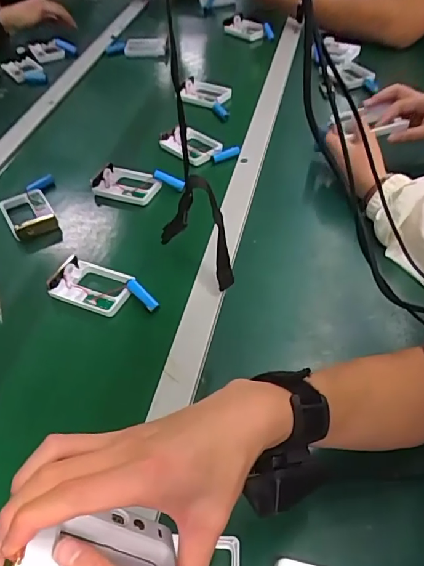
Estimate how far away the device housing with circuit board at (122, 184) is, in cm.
73.7
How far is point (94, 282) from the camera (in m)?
0.585
